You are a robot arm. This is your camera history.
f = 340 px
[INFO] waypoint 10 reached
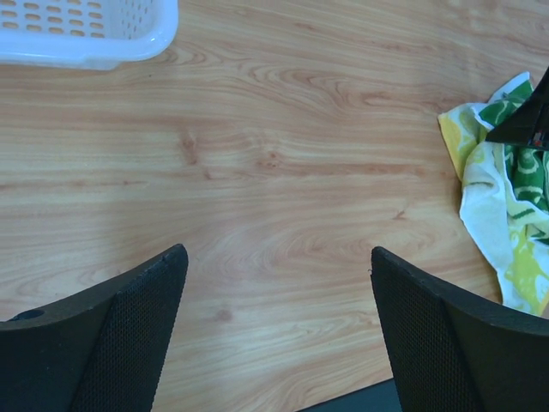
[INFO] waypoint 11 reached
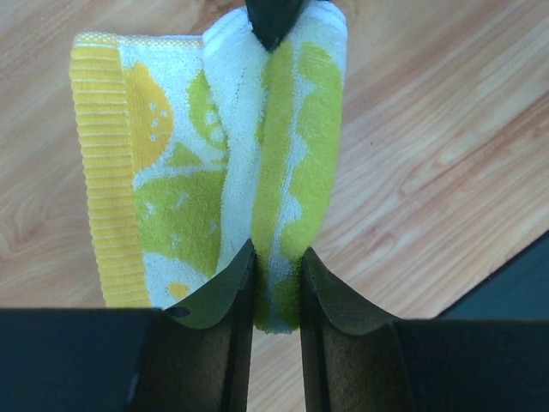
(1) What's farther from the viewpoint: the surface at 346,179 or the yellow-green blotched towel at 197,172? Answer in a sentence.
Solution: Of the surface at 346,179 and the yellow-green blotched towel at 197,172, the one with the larger depth is the surface at 346,179.
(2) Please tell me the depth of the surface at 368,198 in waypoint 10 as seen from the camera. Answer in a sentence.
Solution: The surface at 368,198 in waypoint 10 lies at roughly 42.4 centimetres from the camera.
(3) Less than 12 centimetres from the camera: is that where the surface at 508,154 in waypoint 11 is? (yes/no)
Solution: no
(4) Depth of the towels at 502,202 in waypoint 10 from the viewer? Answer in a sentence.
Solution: The camera's distance to the towels at 502,202 in waypoint 10 comes out to 49.2 centimetres.
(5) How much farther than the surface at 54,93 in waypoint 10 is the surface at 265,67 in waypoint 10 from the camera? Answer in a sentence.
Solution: Relative to the camera, the surface at 265,67 in waypoint 10 is deeper than the surface at 54,93 in waypoint 10 by 9.1 centimetres.
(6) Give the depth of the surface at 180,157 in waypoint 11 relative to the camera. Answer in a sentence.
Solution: The depth of the surface at 180,157 in waypoint 11 is 14.3 centimetres.
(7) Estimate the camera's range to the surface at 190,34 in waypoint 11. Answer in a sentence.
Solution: The distance between the lens and the surface at 190,34 in waypoint 11 is 15.2 centimetres.
